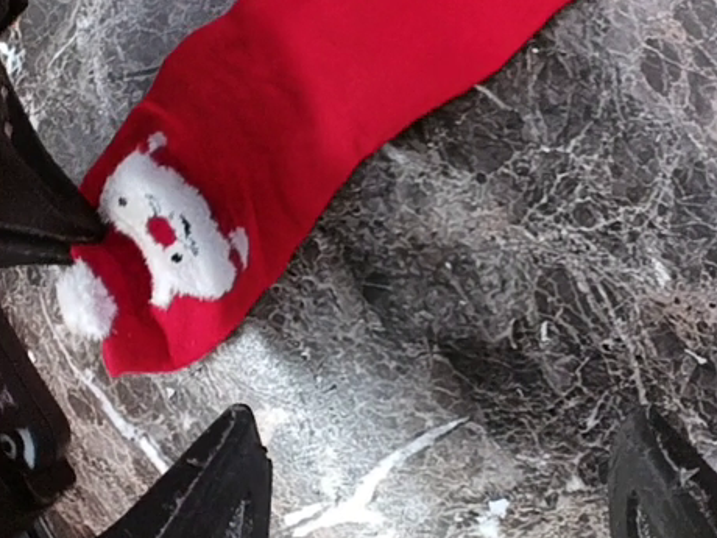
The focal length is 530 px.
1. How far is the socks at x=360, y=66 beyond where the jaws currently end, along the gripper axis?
110 mm
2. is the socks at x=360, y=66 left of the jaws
yep
